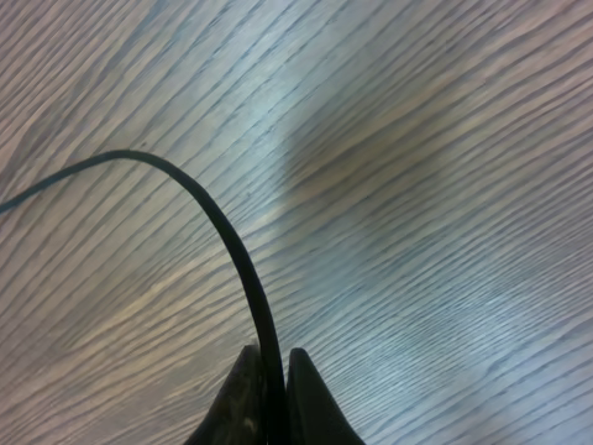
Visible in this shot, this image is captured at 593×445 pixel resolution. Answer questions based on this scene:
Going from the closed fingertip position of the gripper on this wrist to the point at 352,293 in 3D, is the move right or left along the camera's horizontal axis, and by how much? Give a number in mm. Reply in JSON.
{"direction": "right", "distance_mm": 37}

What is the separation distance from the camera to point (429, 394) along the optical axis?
0.262m

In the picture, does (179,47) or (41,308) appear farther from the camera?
(41,308)

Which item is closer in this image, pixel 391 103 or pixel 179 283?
pixel 391 103

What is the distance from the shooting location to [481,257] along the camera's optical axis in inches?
9.20

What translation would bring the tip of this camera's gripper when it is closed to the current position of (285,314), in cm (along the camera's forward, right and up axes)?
(15.8, -0.4, -2.3)

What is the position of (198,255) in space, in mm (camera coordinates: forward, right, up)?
(245, -60, -20)

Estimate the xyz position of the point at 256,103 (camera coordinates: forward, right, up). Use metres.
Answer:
(0.217, -0.022, 0.065)

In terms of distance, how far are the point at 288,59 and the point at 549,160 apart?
148 mm

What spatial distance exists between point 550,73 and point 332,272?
154 mm

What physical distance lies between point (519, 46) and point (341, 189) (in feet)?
0.371

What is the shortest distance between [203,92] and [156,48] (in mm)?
33

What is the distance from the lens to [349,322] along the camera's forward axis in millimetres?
251

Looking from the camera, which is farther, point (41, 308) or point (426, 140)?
point (41, 308)

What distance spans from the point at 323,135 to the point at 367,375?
15.6 cm

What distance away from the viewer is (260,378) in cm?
7.7

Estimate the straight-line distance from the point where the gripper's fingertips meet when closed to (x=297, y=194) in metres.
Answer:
0.144

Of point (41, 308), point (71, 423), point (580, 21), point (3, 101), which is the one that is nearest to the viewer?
point (580, 21)

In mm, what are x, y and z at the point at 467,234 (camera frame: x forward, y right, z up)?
(230, 97, -7)

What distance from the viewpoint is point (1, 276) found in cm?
25.9

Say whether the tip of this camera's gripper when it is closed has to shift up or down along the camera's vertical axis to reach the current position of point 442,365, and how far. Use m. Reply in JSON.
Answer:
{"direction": "down", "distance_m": 0.056}

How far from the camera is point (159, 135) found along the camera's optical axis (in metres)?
0.225

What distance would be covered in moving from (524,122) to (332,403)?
0.656 ft

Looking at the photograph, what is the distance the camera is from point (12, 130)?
230 mm

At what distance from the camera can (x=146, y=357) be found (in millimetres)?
270

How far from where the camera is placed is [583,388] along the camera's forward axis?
0.253 meters

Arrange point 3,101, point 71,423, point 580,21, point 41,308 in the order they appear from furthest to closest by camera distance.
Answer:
point 71,423 > point 41,308 > point 3,101 > point 580,21
